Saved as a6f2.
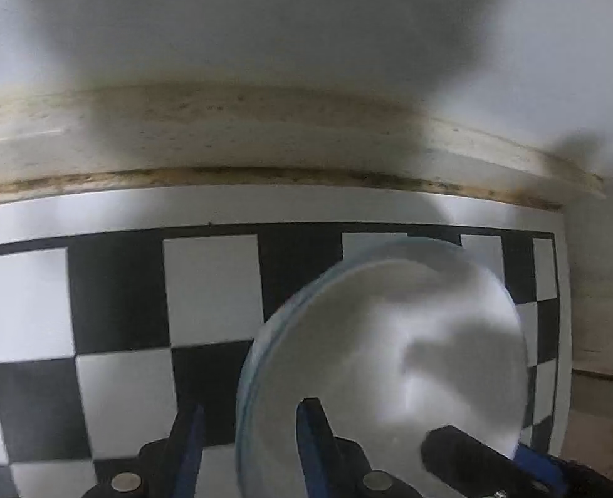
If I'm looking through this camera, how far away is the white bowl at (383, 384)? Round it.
Approximately 15cm
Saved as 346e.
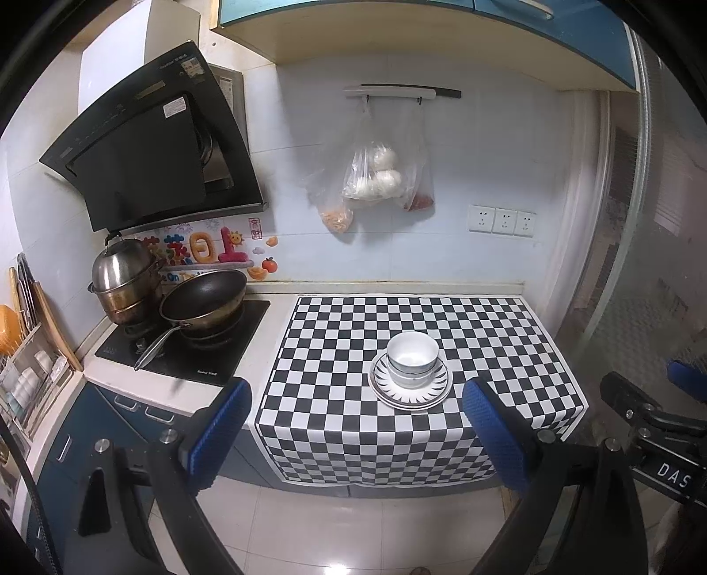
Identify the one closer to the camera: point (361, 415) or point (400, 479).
Point (361, 415)
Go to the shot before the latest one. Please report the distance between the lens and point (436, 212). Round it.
Approximately 20cm
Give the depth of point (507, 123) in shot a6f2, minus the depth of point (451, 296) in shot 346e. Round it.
-79cm
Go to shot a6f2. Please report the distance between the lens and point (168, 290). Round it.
Approximately 15cm
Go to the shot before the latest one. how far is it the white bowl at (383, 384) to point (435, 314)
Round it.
Approximately 4cm
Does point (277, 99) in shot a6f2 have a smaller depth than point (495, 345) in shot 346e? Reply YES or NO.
YES
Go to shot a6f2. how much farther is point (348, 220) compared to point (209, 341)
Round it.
Approximately 3cm
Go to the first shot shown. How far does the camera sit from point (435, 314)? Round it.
Approximately 14cm
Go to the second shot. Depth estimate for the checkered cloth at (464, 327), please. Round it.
Approximately 79cm
